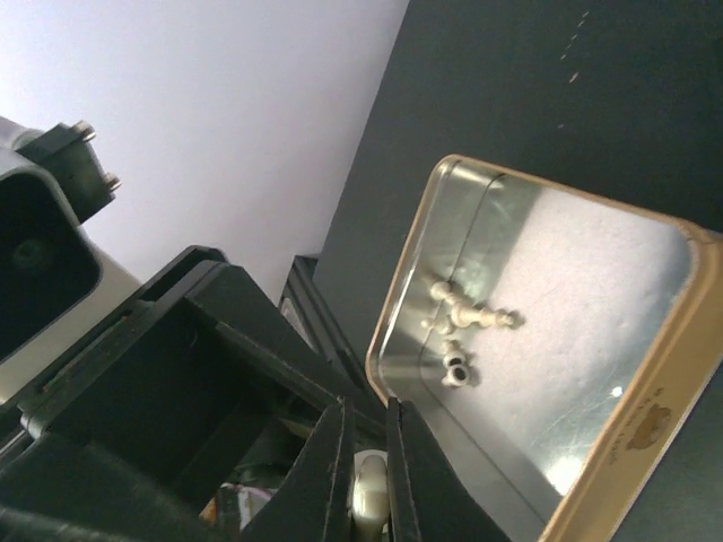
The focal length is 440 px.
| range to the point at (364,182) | 52.2 centimeters |
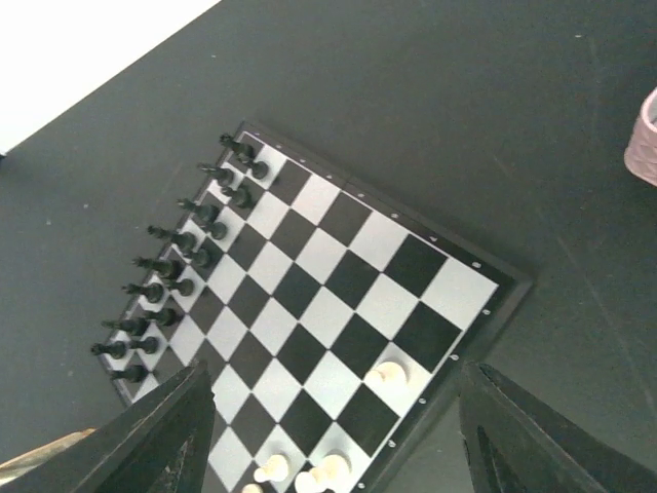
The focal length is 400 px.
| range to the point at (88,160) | 54.2 centimeters |
